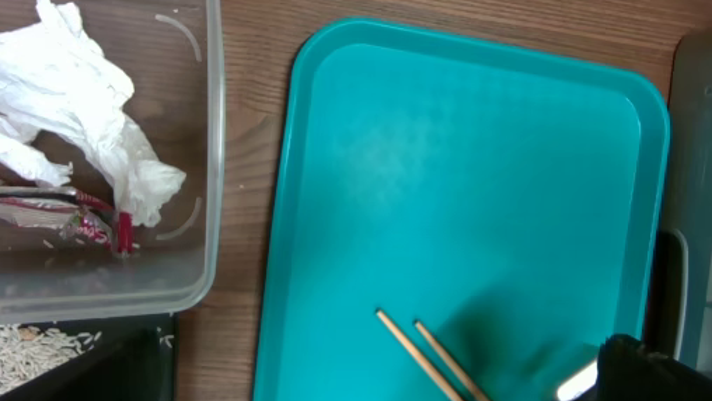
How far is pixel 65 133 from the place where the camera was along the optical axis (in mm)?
289

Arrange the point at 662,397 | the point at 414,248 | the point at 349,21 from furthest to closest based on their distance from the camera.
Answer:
the point at 414,248 → the point at 349,21 → the point at 662,397

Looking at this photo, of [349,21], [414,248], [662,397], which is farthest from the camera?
[414,248]

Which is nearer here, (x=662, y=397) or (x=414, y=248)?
(x=662, y=397)

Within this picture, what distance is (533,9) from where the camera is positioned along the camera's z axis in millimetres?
343

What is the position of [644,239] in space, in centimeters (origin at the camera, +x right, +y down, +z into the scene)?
(23.8, 3.2, 36.0)

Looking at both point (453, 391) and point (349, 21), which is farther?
point (453, 391)

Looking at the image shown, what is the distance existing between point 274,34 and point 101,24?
10.8 cm

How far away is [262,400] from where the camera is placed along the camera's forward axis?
1.060 feet

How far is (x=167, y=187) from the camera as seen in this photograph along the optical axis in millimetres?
276

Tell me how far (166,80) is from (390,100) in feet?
0.498

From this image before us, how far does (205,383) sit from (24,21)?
0.856 ft

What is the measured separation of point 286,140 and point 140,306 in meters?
0.138

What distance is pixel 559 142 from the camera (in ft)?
1.155

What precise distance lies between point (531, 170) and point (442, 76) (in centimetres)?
10.2

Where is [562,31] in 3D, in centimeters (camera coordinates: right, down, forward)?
(16.4, -13.4, 34.8)

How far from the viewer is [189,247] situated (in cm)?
31.6

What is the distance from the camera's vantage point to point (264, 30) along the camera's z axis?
0.313 m

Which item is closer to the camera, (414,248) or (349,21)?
(349,21)

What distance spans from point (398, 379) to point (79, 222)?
24.2cm

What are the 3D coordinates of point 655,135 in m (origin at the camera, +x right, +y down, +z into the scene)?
(0.246, -0.053, 0.357)

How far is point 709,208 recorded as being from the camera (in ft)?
1.072

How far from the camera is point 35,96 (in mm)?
282
